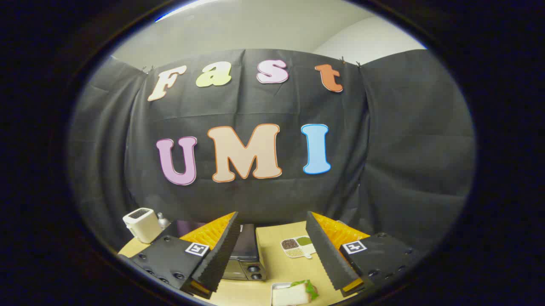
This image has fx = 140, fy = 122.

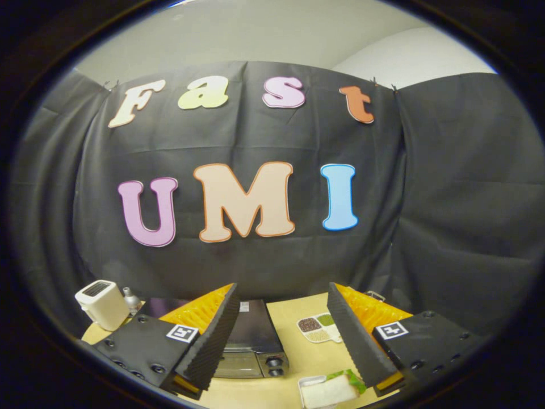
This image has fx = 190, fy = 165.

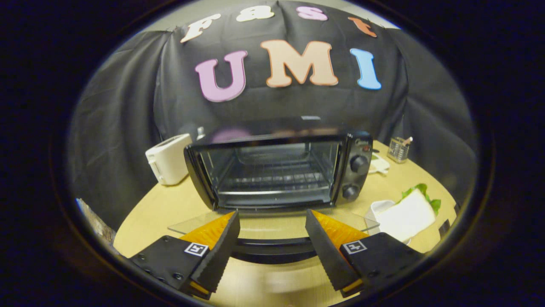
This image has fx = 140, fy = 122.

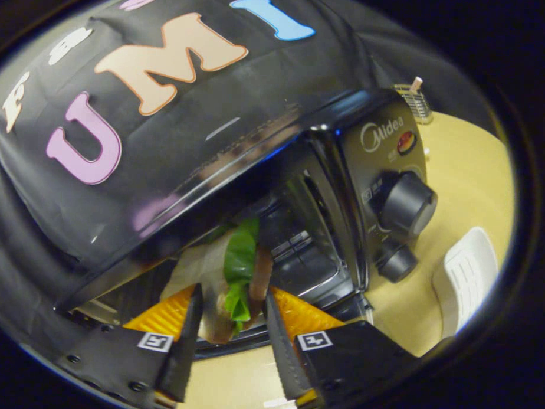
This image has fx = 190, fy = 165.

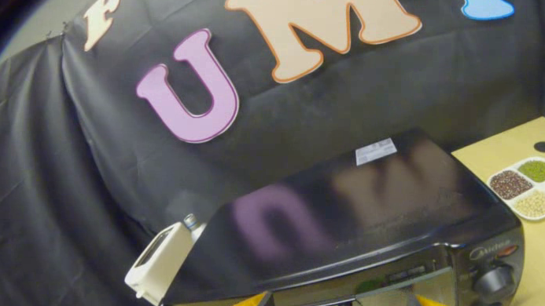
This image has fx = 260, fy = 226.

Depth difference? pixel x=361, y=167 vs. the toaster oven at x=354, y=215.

approximately 8.0 cm

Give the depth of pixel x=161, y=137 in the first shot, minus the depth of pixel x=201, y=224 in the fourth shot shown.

54.5 cm

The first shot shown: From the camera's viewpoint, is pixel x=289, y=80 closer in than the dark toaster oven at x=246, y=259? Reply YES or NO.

NO

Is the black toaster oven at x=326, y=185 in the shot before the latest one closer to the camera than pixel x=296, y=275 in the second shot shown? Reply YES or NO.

YES

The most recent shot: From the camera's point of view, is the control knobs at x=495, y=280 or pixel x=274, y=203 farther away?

pixel x=274, y=203

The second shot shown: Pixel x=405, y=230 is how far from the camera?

approximately 77.6 cm

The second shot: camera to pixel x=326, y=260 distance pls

approximately 74.4 cm

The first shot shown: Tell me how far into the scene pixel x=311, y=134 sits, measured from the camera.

approximately 74.7 cm

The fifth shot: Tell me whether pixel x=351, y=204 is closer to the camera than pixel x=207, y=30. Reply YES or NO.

YES

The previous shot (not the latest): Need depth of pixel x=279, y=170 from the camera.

approximately 6.7 cm

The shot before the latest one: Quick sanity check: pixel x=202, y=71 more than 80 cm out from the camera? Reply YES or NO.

NO

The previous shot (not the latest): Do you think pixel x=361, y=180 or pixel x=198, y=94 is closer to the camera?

pixel x=361, y=180

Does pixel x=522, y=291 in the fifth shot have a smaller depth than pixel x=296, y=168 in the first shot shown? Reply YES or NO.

YES

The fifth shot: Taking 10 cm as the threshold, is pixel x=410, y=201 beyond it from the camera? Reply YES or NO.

YES

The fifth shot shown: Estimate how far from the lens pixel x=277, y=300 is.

approximately 15.5 cm

